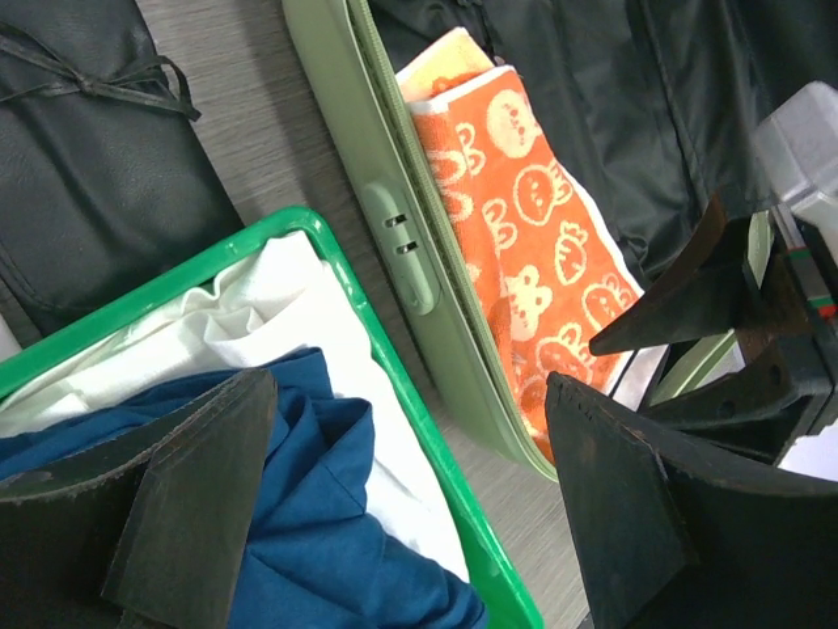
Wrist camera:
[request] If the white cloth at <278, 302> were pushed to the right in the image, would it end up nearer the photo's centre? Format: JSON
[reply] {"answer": "yes"}
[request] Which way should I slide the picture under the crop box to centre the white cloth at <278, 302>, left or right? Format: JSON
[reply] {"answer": "right"}
